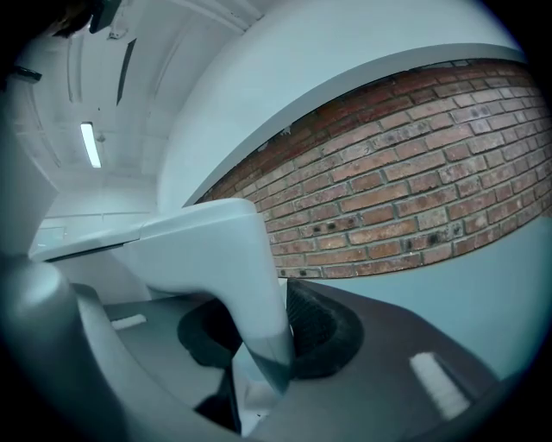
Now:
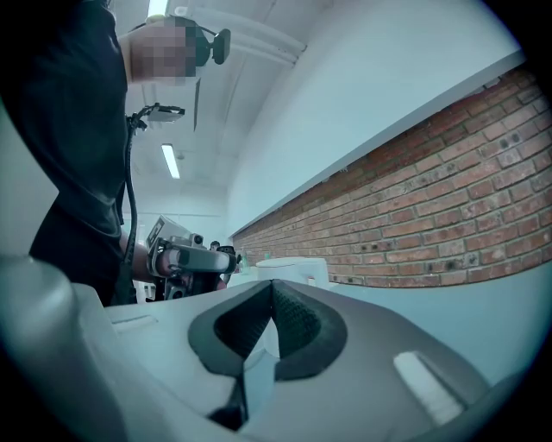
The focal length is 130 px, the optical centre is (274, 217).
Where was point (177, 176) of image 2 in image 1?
[97, 164]
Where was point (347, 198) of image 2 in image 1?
[290, 167]
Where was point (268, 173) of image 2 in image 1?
[195, 147]
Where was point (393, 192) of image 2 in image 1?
[352, 154]
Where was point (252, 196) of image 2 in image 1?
[178, 181]
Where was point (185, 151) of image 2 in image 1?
[106, 131]
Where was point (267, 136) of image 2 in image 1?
[199, 106]
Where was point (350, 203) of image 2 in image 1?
[295, 172]
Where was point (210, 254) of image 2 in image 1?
moved
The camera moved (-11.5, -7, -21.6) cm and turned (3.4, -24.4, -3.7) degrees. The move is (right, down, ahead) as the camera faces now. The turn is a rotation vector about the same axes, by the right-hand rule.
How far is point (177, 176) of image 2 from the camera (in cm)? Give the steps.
In image 1: (97, 164)
Lens distortion: too large to triangulate
Depth by eye ~ 247.9 cm
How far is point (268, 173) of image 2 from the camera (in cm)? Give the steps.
In image 1: (195, 147)
Lens distortion: too large to triangulate
Depth by eye ~ 132.8 cm
